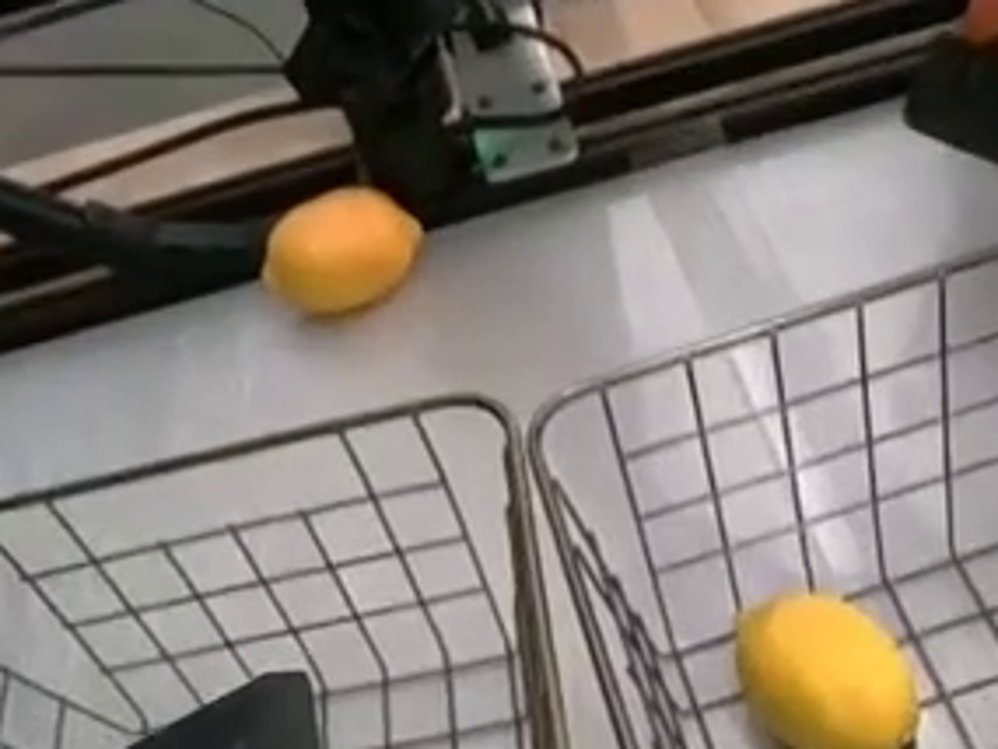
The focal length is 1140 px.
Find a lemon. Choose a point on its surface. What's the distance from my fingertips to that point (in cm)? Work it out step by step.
Where the fingertips would meet: at (691, 730), depth ≈ 10.9 cm
Lemon: at (828, 684), depth ≈ 37.2 cm
Ahead = object depth - fingertip depth = 37.2 - 10.9 = 26.3 cm
Right of the fingertips ≈ 7.0 cm
Down from the fingertips ≈ 3.0 cm
Total distance = √(ahead² + right² + down²) = √(26.3² + 7.0² + 3.0²) = 27.4 cm
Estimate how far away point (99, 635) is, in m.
0.491
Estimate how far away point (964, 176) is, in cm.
56.3
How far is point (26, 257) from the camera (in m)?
0.635
